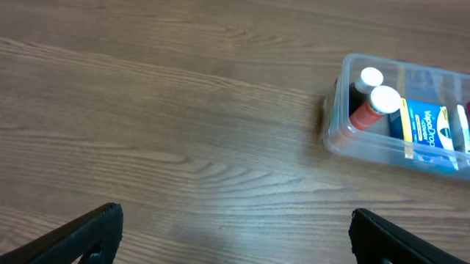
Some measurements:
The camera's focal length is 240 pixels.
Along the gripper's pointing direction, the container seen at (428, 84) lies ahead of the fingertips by 291mm.
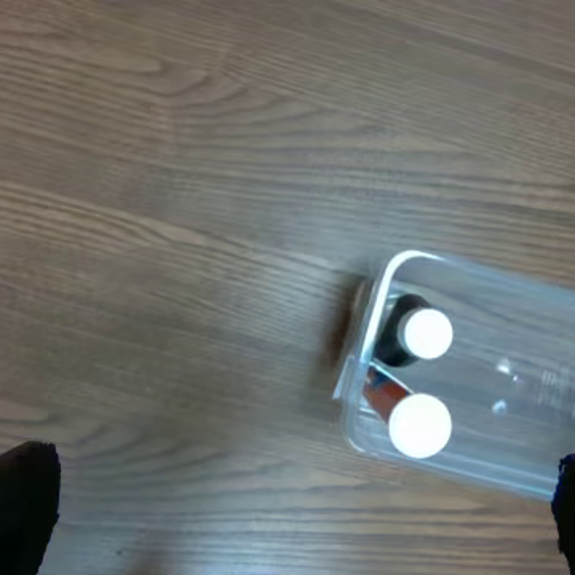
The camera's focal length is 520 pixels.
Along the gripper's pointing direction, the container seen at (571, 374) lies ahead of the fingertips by 293mm.
